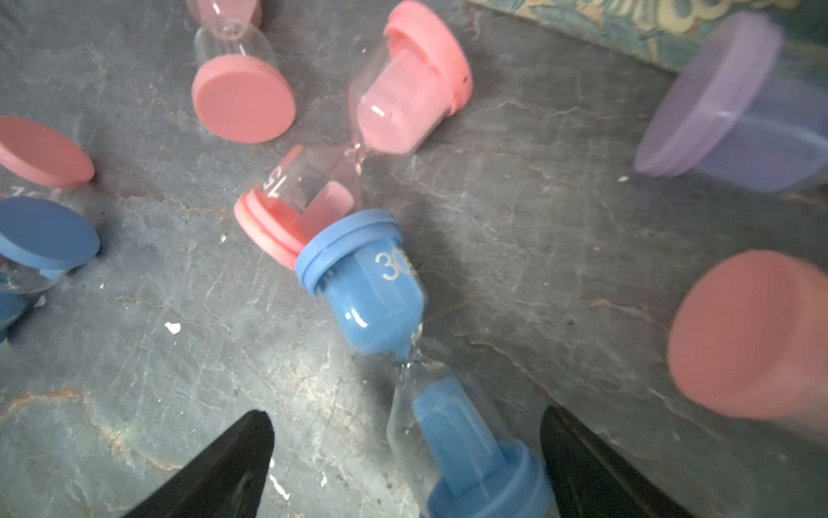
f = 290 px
Query: Picture a shutter sliding up over the image from the bottom. Which gets covered first: the blue hourglass at (372, 292) or the pink hourglass at (393, 99)?
a. the blue hourglass b. the pink hourglass
Result: a. the blue hourglass
Query: If this photo were flipped upside down, would the blue hourglass at (372, 292) appear below the pink hourglass at (393, 99)?
a. no b. yes
Result: a. no
